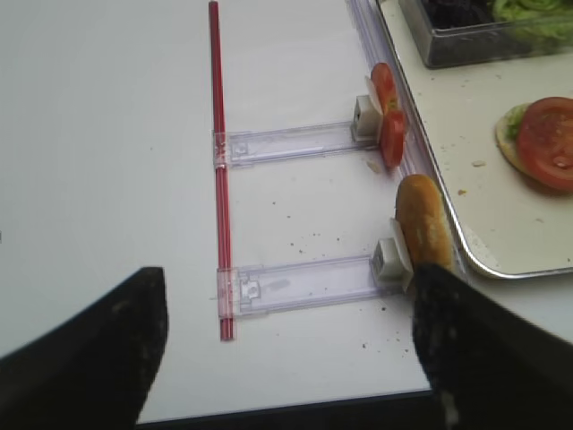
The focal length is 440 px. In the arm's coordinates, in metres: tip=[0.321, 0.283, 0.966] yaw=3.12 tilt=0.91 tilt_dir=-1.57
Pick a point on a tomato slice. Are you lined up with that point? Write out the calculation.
Tomato slice: at (546, 130)
Where the gripper would land if it went straight down: (293, 392)
Offset right in the picture ≈ 0.212 m
Offset up in the picture ≈ 0.193 m
Picture right, in the arm's axes = (cos(yaw), sin(yaw)) = (cos(3.12), sin(3.12)) = (-1.000, 0.022)
Picture up, in the arm's axes = (-sin(yaw), cos(yaw)) = (-0.022, -1.000)
Move = offset right * picture right + offset up * picture up = 0.212 * (-1.000, 0.022) + 0.193 * (-0.022, -1.000) = (-0.216, -0.188) m
Goal = tip + move = (0.321, 0.283) + (-0.216, -0.188) = (0.105, 0.095) m
Length of the move = sqrt((-0.216)^2 + (-0.188)^2) = 0.286 m
Lined up (within 0.02 m)? 0.286 >= 0.02, so no
